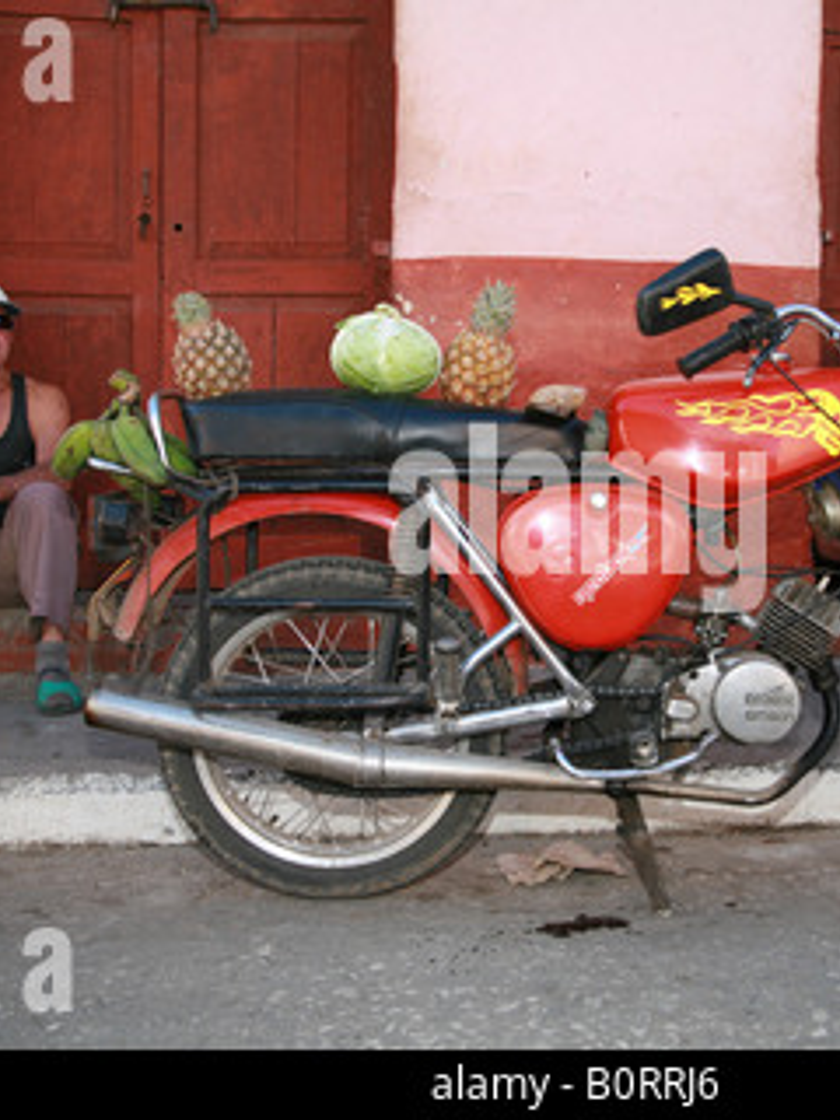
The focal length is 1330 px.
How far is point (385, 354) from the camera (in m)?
3.238
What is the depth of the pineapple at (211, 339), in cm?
369.7
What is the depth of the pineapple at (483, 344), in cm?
376.0
